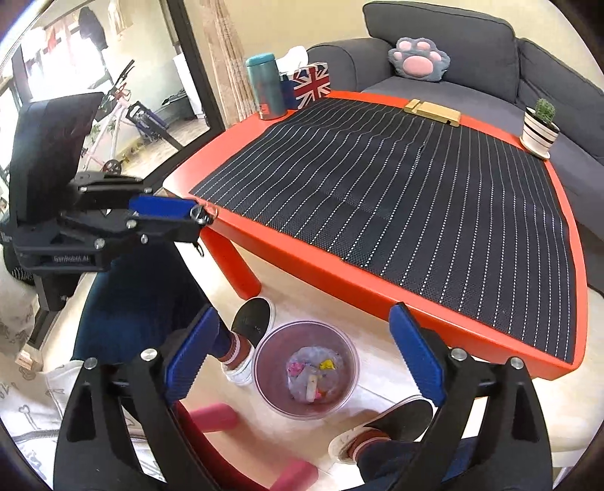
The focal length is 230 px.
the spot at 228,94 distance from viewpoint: 1.26 m
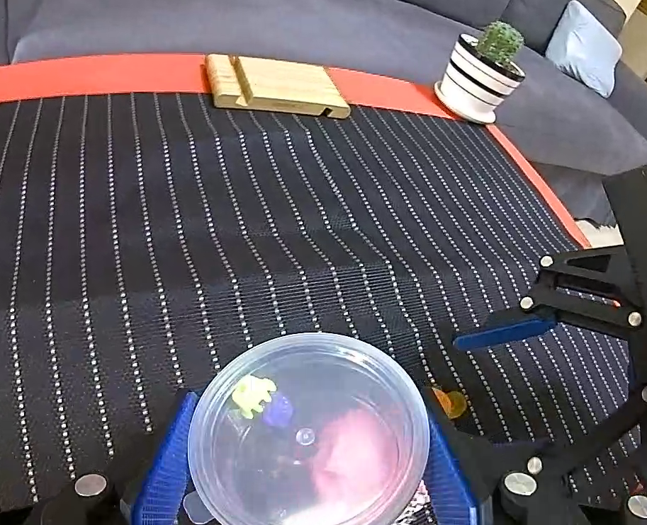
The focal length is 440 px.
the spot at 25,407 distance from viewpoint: 0.16 m
